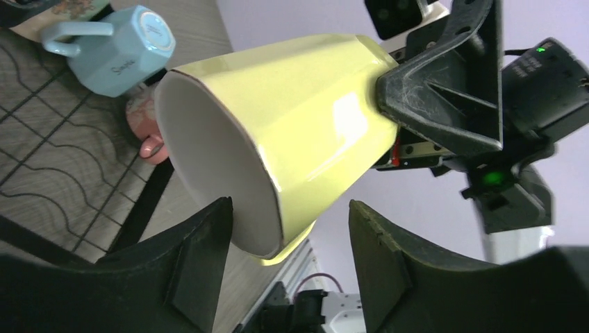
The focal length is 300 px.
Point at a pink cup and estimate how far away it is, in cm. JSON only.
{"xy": [139, 104], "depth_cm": 40.1}
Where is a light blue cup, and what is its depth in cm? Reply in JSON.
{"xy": [123, 46], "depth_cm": 33.3}
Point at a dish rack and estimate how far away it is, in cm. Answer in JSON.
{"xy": [83, 190], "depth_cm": 34.5}
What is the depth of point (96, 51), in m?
0.342
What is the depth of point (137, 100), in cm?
40.5
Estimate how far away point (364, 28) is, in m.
0.683
